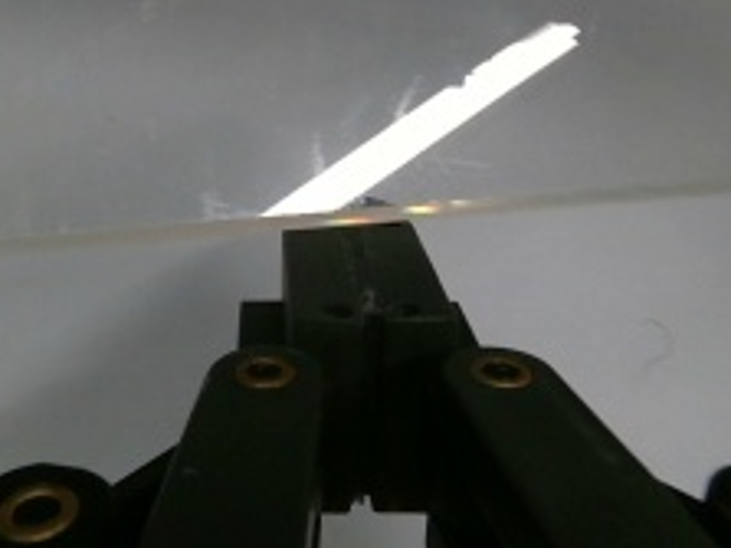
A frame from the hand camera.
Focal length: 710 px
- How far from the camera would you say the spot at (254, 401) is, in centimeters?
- 6.9 centimeters
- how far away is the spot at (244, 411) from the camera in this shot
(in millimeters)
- 67 millimeters
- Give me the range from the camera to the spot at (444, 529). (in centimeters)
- 7.9 centimeters
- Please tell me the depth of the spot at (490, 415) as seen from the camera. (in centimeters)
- 6.9 centimeters
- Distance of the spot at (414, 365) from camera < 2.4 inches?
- no
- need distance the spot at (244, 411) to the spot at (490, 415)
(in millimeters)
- 23 millimeters
